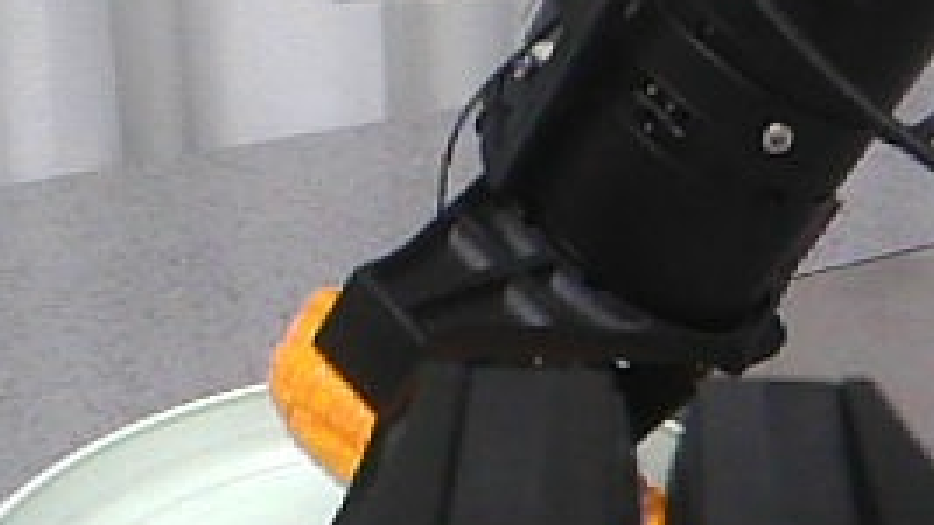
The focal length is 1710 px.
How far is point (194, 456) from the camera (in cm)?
47.7
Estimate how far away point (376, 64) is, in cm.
81.3
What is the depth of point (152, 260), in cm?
65.8
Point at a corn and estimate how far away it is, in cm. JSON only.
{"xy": [313, 383], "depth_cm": 36.4}
